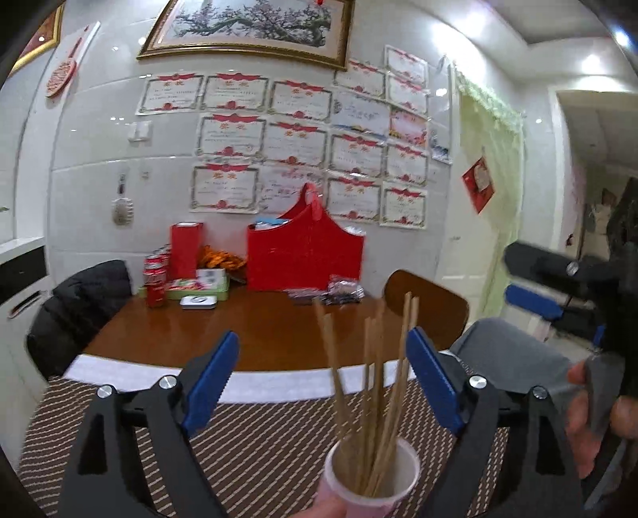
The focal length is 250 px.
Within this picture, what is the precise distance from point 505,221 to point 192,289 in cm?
211.9

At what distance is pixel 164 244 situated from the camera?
0.836 m

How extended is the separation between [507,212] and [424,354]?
6.797ft

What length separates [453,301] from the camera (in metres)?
0.725

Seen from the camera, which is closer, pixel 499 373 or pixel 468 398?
pixel 468 398

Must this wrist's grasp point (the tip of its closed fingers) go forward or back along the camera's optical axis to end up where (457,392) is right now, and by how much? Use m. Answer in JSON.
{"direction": "back", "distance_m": 0.064}

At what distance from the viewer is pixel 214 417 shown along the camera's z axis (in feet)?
0.923

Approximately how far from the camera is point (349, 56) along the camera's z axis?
0.835 meters

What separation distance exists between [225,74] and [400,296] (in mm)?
1179

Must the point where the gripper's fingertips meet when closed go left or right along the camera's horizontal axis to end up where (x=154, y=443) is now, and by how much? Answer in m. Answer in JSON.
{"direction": "left", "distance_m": 0.045}

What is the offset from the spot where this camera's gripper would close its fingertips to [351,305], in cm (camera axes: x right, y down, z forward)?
(9.6, 9.0, 64.5)

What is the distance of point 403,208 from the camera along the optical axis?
1.126m

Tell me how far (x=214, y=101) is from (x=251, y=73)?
199 millimetres

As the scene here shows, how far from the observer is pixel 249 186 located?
0.893m

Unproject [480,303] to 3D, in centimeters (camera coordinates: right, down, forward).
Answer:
(133.5, 30.4, 172.6)

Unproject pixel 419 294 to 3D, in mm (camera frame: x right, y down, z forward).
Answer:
(374, 107, 879)

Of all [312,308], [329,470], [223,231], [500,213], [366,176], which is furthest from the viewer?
[500,213]

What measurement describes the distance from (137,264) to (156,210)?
24.0 cm

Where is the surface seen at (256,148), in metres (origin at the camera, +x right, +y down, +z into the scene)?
(-0.250, -0.464, 0.858)

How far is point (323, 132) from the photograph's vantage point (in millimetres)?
917

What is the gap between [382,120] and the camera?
38.35 inches

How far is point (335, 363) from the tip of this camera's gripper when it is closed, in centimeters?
7.5

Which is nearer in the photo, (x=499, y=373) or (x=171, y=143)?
(x=499, y=373)

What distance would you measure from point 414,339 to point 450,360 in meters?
0.024

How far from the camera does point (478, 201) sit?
1.422 meters

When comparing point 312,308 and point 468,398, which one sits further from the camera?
point 312,308

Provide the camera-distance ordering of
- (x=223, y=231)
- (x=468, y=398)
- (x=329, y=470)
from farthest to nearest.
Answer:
(x=223, y=231) > (x=329, y=470) > (x=468, y=398)
